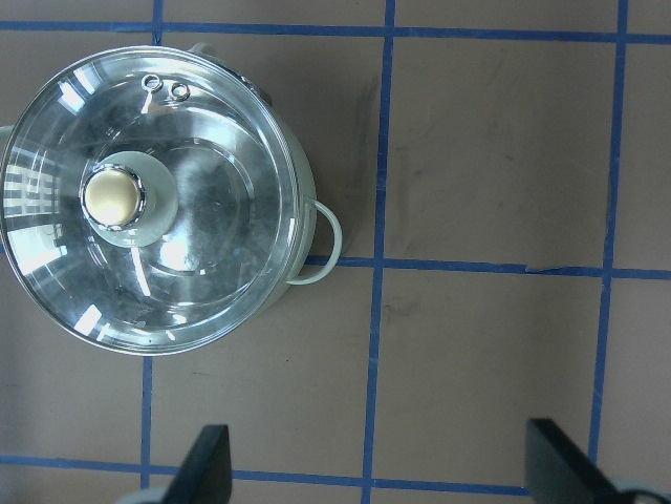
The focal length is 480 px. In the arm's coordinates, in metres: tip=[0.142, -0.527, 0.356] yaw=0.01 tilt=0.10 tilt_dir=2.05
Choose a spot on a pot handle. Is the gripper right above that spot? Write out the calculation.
Pot handle: at (325, 210)
Spot straight below the gripper: (366, 306)
Error right in the picture ~ -0.033 m
Error up in the picture ~ 0.092 m
Picture right, in the arm's axes = (cos(yaw), sin(yaw)) = (cos(0.01), sin(0.01)) = (1.000, 0.010)
Picture up, in the arm's axes = (-sin(yaw), cos(yaw)) = (-0.010, 1.000)
Move = error right * picture right + error up * picture up = -0.033 * (1.000, 0.010) + 0.092 * (-0.010, 1.000) = (-0.034, 0.092) m
New position = tip + move = (0.142, -0.527) + (-0.034, 0.092) = (0.108, -0.435) m
Distance to move = sqrt((-0.034)**2 + 0.092**2) = 0.098 m
Lined up (within 0.02 m)? 0.098 >= 0.02, so no
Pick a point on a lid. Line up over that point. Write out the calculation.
Lid: at (150, 191)
Spot straight below the gripper: (366, 306)
Error right in the picture ~ -0.150 m
Error up in the picture ~ 0.102 m
Picture right, in the arm's axes = (cos(yaw), sin(yaw)) = (cos(0.01), sin(0.01)) = (1.000, 0.010)
Picture up, in the arm's axes = (-sin(yaw), cos(yaw)) = (-0.010, 1.000)
Move = error right * picture right + error up * picture up = -0.150 * (1.000, 0.010) + 0.102 * (-0.010, 1.000) = (-0.151, 0.100) m
New position = tip + move = (0.142, -0.527) + (-0.151, 0.100) = (-0.009, -0.427) m
Distance to move = sqrt((-0.151)**2 + 0.100**2) = 0.181 m
Lined up before moving (within 0.02 m)? 0.181 >= 0.02, so no
